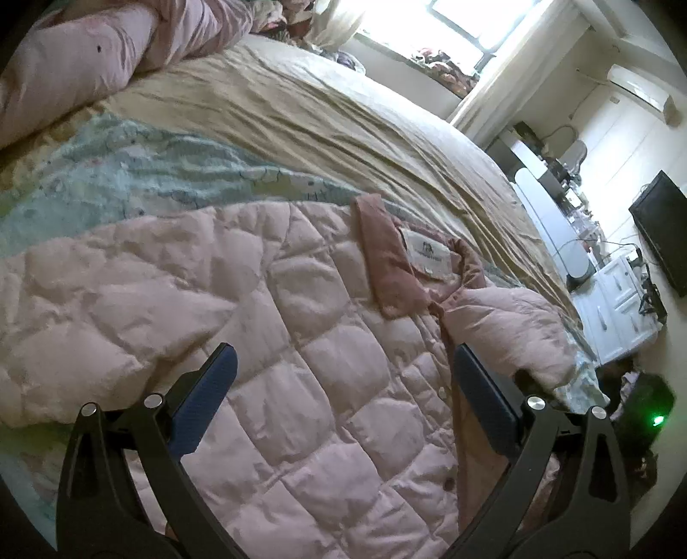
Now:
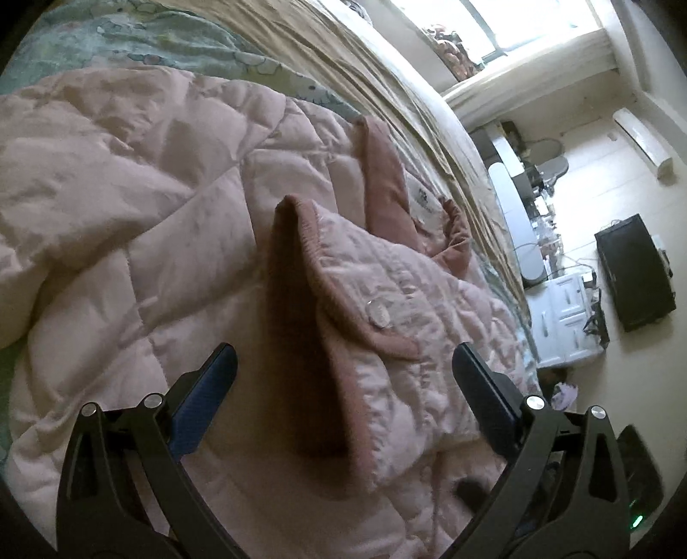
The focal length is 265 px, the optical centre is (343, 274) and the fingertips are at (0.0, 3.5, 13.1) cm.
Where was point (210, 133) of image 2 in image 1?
[238, 261]
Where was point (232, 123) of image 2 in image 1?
[252, 247]
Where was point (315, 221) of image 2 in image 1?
[326, 305]
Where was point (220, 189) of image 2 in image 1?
[254, 299]
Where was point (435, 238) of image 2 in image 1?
[447, 281]
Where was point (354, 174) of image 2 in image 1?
[354, 256]
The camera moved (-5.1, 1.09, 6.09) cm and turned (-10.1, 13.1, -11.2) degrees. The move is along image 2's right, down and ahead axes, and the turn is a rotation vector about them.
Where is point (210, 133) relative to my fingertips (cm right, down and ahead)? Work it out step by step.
In image 1: (238, 261)
Lens distortion: too large to triangulate
Estimated depth ≈ 12.1 cm
Right of the camera ≈ -7.5 cm
Down from the camera ≈ -8.0 cm
Offset = (right, down, depth) − fingertips = (-7.5, -8.0, 12.1) − (0.0, 3.5, 13.1) = (-7.5, -11.5, -1.0) cm
Between the fingers? no
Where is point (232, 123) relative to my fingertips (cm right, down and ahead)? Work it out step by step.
In image 1: (252, 247)
Lens distortion: too large to triangulate
Estimated depth ≈ 13.4 cm
Right of the camera ≈ -6.8 cm
Down from the camera ≈ -9.3 cm
Offset = (right, down, depth) − fingertips = (-6.8, -9.3, 13.4) − (0.0, 3.5, 13.1) = (-6.8, -12.8, 0.3) cm
Between the fingers? no
